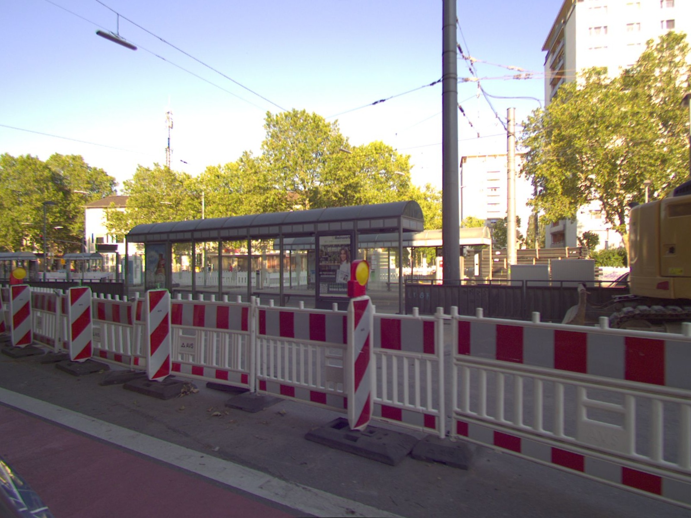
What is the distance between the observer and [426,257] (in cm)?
2184

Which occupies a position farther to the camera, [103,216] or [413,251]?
[103,216]

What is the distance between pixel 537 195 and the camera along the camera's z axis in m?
34.9

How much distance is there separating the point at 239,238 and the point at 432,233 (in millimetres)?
8922

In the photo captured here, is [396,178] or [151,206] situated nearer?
[396,178]

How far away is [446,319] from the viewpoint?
1001cm

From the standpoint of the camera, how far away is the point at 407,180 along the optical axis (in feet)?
181

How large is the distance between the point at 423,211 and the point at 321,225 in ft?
9.62

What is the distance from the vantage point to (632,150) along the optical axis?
96.6 feet

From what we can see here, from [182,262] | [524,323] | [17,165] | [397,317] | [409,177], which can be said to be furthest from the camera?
[17,165]

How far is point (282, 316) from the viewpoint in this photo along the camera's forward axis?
11.7 metres

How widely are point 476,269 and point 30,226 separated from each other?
77542 mm

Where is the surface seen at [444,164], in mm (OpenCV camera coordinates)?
(2434, -2261, 10620)

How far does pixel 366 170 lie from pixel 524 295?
4574cm

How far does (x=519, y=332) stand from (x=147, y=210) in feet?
198

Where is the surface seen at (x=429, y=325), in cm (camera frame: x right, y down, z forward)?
(186, 142, 951)

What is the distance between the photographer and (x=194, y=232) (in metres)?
14.8

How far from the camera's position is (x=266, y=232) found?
43.4 feet

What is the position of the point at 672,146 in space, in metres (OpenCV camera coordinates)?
(21.03, -7.07, 27.66)

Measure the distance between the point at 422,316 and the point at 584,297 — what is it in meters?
3.91

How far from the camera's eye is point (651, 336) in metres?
5.91

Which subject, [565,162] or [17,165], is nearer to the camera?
[565,162]

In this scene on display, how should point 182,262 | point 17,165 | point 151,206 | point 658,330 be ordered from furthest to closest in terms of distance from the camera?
point 17,165
point 151,206
point 182,262
point 658,330
